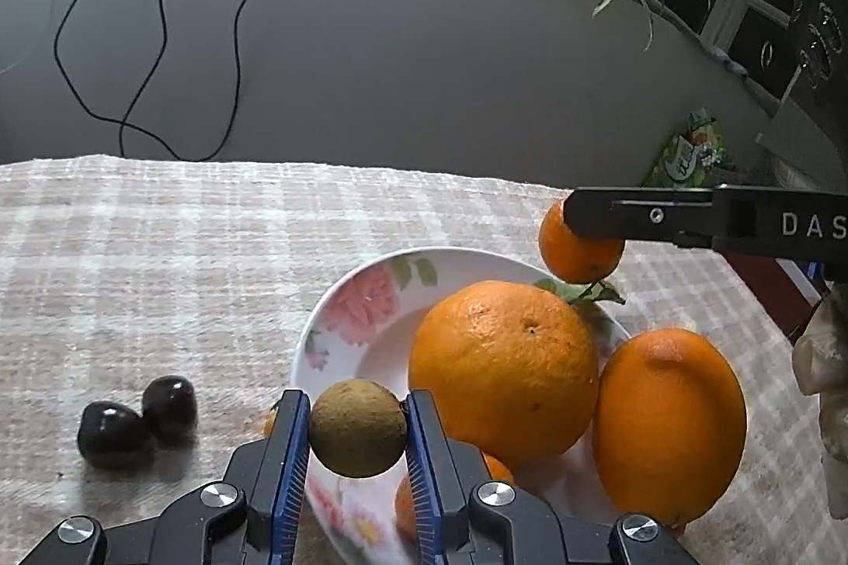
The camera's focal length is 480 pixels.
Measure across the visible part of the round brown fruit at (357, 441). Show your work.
Physical size ~ 2.5 cm
Edge pixels: (357, 378), (357, 479)
Apparent size = 479 - 378 = 101 px
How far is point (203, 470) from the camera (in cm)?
15.5
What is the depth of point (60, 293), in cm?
18.9
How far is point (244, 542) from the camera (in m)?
0.07
